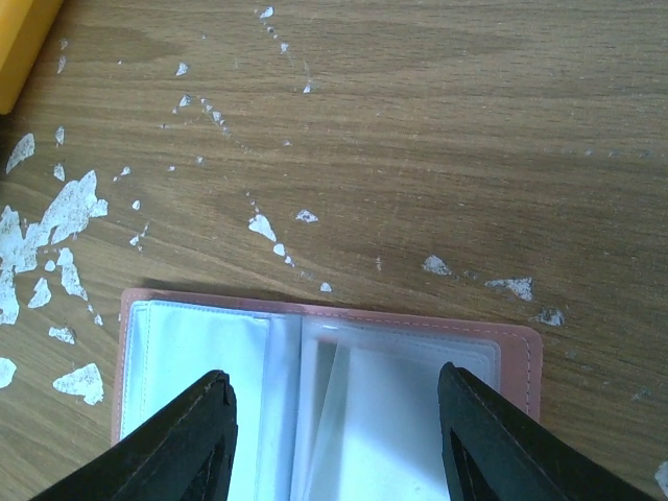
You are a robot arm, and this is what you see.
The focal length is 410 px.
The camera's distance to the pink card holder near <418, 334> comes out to 12 centimetres.
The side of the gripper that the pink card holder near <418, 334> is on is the right.
